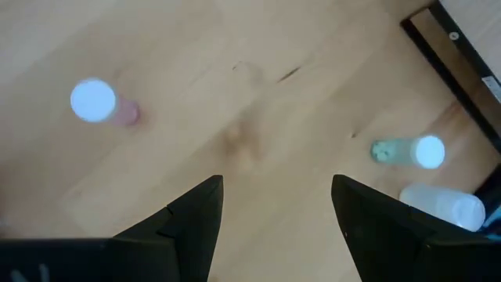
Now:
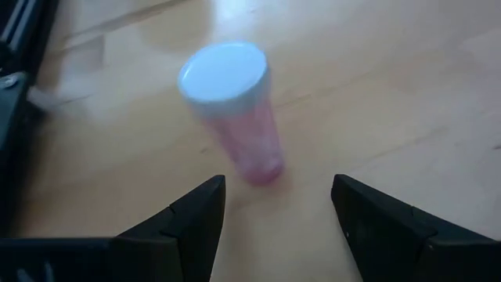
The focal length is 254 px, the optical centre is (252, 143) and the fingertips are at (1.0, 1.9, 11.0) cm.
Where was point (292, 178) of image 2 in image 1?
[151, 119]
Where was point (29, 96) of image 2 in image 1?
out of view
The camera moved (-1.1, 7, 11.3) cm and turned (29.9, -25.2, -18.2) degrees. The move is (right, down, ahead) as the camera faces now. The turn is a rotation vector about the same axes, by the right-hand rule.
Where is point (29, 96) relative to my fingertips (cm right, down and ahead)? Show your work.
Same point in image 1: out of view, so can't triangulate
Depth ≈ 16.9 cm
Right of the camera ≈ -15.1 cm
Down from the camera ≈ -3.1 cm
From the fingertips = (right, down, depth) − fingertips = (-15.1, -3.1, 16.9) − (1.0, 1.9, 11.0) = (-16.1, -5.0, 5.9) cm
Between the fingers? no
